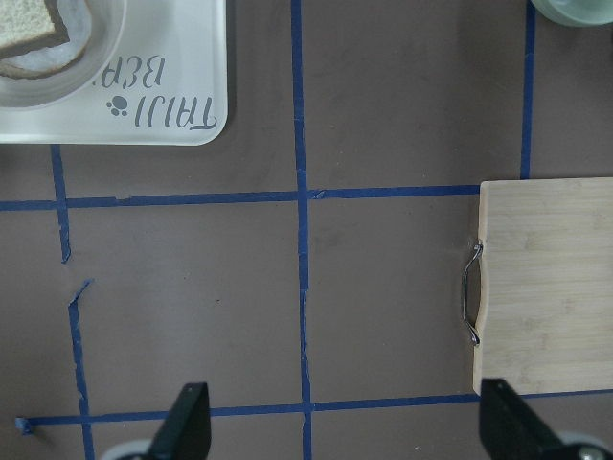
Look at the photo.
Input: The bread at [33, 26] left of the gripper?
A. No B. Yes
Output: B
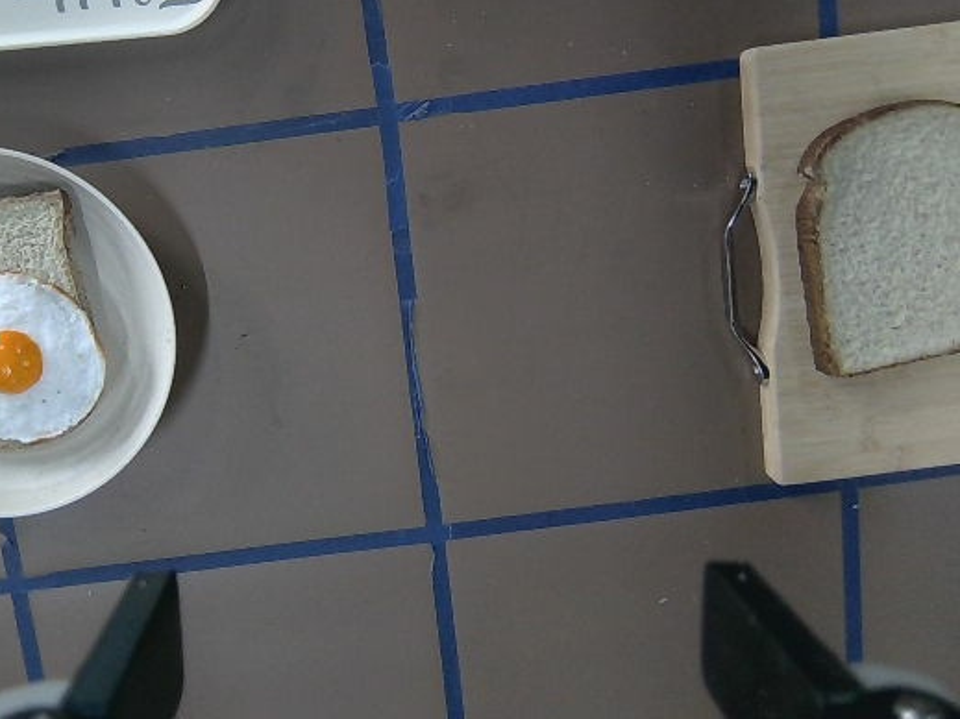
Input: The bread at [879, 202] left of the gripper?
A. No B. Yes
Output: A
